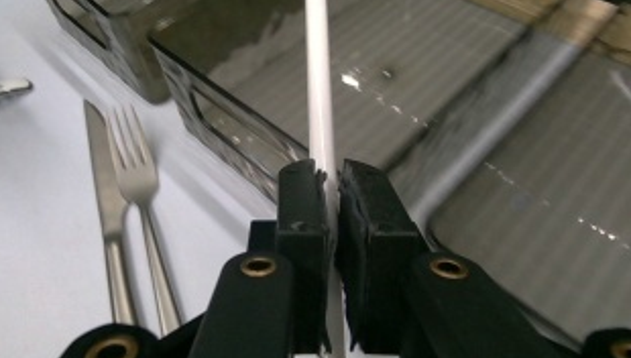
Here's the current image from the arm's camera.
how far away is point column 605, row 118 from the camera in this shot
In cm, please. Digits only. 28.6
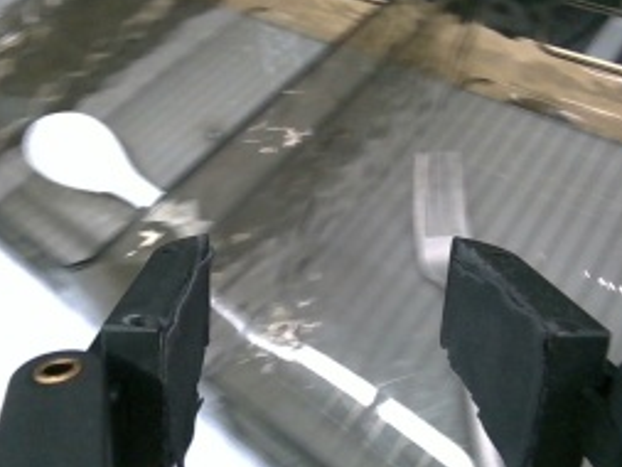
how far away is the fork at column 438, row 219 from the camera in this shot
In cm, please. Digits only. 26.9
